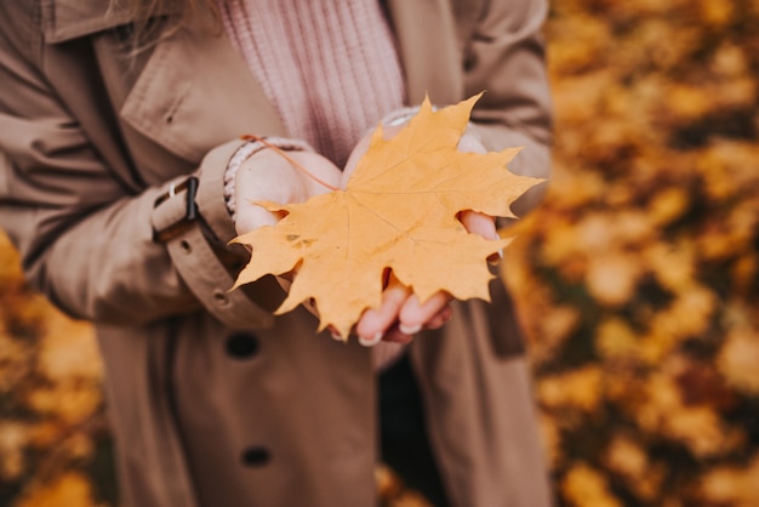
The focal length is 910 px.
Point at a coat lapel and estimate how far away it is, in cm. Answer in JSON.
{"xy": [198, 96], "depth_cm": 64.1}
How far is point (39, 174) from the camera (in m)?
0.654
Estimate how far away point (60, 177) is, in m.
0.665
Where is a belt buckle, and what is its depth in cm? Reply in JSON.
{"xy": [188, 210], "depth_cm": 60.8}
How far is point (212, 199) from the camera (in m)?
0.599
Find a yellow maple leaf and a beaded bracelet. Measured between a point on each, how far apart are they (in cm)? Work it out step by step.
Yellow maple leaf: at (391, 222), depth ≈ 57.0 cm
Beaded bracelet: at (246, 155), depth ≈ 60.6 cm
Offset across the image ≈ 10.6 cm
Depth offset = 60.6 - 57.0 = 3.6 cm
Total distance = √(offset across the image² + depth offset²) = √(10.6² + 3.6²) = 11.2 cm
